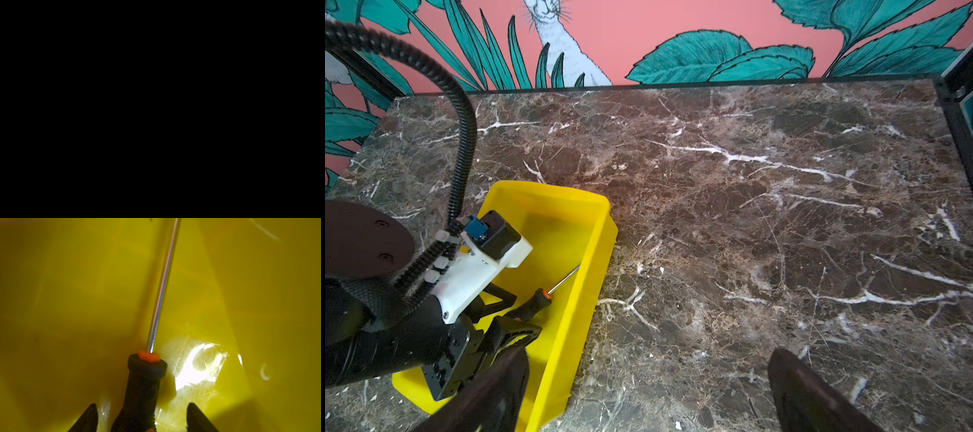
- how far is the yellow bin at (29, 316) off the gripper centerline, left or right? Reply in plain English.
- It's 6.8cm left.
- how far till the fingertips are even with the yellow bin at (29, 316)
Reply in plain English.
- 2.1cm in the pointing direction.
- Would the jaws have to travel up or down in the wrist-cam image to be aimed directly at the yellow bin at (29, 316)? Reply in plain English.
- Head up to aim at the yellow bin at (29, 316).
